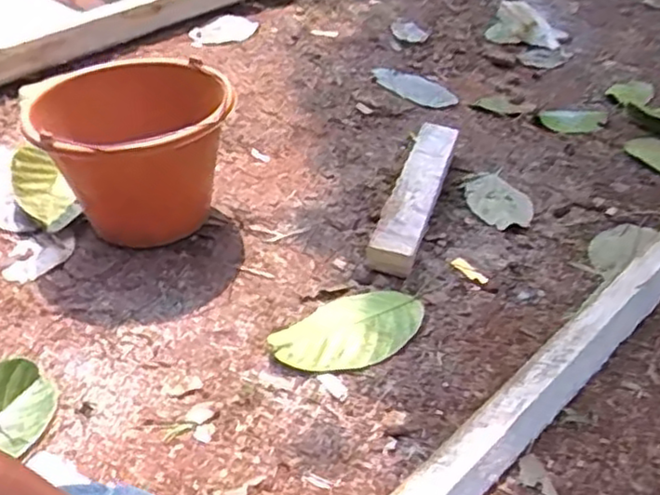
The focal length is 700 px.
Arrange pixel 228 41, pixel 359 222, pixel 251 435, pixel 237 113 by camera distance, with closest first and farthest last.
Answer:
pixel 251 435 → pixel 359 222 → pixel 237 113 → pixel 228 41

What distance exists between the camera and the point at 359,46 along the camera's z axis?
53.61 inches

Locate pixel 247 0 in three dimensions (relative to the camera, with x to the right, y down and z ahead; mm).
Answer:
(-178, -532, 1518)

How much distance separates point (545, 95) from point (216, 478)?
85.3cm

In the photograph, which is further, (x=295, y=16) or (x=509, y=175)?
(x=295, y=16)

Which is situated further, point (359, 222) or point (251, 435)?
point (359, 222)

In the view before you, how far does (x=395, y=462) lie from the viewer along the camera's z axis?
2.141ft

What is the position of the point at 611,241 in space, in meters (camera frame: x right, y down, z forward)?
(0.352, -0.008, 0.882)

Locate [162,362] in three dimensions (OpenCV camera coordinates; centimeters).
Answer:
(-17.8, 12.2, 75.0)

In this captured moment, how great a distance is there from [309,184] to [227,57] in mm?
431

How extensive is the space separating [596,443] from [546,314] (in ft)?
0.539

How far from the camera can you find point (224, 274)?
0.863 metres

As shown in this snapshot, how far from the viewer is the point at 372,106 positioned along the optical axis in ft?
3.833

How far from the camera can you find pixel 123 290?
84.9 centimetres

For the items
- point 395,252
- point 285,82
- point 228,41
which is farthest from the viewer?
point 228,41

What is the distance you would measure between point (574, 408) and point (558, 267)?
8.67 inches

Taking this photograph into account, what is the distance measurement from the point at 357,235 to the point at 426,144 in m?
0.195

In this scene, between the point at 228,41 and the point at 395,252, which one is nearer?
the point at 395,252

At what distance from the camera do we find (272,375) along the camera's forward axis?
732 mm

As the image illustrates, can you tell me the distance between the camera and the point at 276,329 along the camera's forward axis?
78.0 cm

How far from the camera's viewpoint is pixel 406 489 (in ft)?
2.002

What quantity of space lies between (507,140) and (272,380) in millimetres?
572

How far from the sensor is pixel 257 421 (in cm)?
69.1
